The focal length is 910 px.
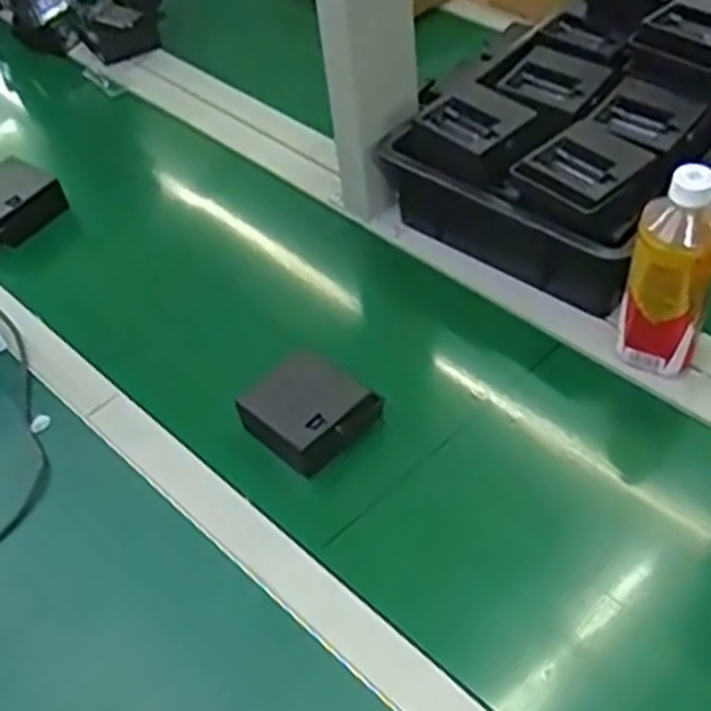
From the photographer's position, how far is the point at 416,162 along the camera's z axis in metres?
0.86

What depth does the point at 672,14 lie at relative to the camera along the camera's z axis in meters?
0.88

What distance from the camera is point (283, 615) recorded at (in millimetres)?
650

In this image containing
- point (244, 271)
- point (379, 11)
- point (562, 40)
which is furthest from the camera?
point (244, 271)

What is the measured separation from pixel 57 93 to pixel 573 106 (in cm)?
84.1

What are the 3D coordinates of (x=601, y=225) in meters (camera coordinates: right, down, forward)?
(0.215, -0.113, 0.789)

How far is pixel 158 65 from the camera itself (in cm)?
127.5

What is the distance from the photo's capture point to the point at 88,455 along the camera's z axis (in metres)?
0.77

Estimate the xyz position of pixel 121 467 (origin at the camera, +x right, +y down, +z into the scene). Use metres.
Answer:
(-0.188, 0.091, 0.735)

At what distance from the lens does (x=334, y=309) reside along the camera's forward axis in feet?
3.80

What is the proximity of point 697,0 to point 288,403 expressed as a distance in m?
0.56

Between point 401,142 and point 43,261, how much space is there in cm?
42.7

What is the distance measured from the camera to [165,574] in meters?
0.67

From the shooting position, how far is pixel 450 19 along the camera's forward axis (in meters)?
1.27

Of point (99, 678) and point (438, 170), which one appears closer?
point (99, 678)

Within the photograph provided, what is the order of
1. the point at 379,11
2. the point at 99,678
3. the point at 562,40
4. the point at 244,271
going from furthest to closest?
the point at 244,271 → the point at 562,40 → the point at 379,11 → the point at 99,678

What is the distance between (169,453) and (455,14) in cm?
79.1

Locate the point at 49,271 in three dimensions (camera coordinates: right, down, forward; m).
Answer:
(-0.336, -0.092, 1.015)

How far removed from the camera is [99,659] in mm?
644

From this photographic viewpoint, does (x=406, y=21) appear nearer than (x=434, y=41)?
Yes

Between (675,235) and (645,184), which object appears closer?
(675,235)

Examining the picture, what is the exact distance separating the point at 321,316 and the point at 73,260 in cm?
30.6

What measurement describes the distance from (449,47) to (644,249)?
0.70 metres
